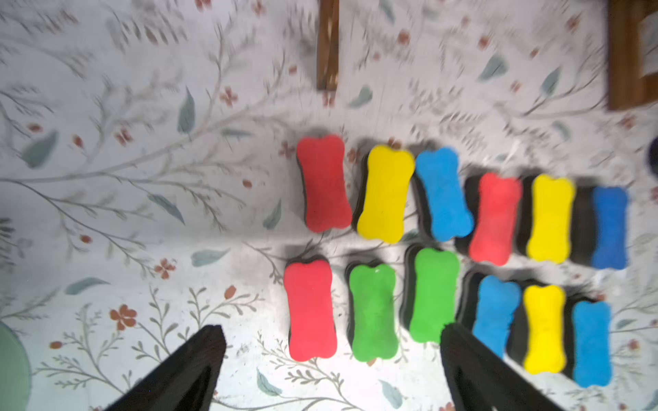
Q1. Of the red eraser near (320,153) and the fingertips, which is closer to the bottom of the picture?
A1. The fingertips are closer to the bottom edge than the red eraser near (320,153).

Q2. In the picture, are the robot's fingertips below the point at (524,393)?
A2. No.

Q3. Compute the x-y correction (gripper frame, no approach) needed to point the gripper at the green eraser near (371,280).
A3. Move the gripper 34 mm right and 44 mm down.

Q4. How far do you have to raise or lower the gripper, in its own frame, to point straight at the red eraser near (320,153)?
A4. The gripper's vertical error to the red eraser near (320,153), expressed in its own frame, is 42 mm up.

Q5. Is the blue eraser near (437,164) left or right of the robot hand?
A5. Right for the blue eraser near (437,164).

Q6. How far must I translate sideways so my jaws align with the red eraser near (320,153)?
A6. I'd say 6 mm left.

